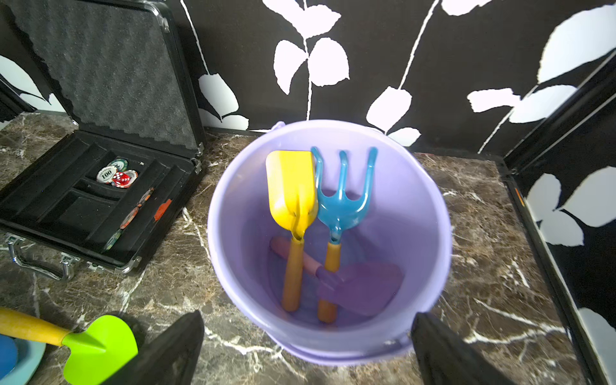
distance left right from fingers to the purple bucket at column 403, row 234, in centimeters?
right by 10.9 centimeters
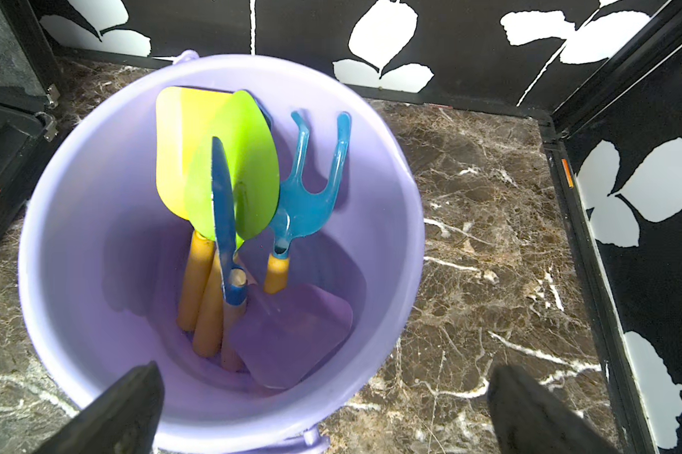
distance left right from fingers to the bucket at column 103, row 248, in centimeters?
left by 13.7 centimeters
